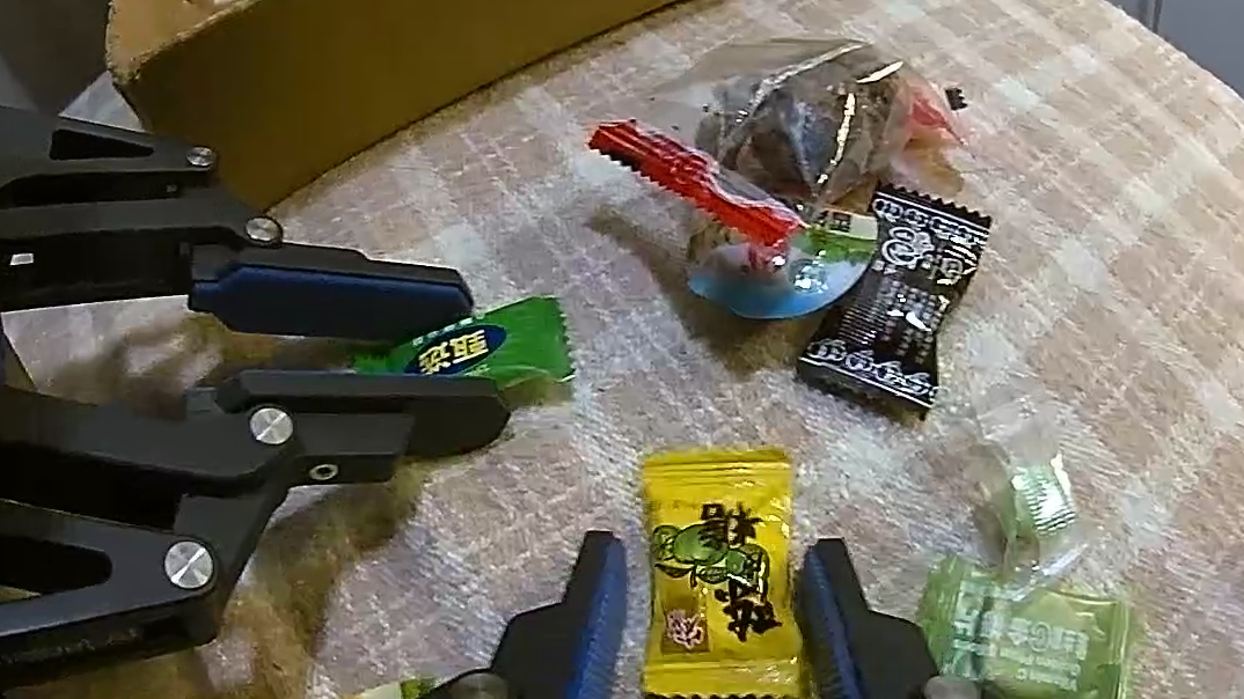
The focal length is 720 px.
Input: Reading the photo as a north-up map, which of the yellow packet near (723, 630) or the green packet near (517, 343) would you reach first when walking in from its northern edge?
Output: the green packet
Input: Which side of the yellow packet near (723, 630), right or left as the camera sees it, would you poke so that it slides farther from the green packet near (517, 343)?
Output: left
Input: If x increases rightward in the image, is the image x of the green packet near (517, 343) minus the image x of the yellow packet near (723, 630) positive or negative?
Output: negative
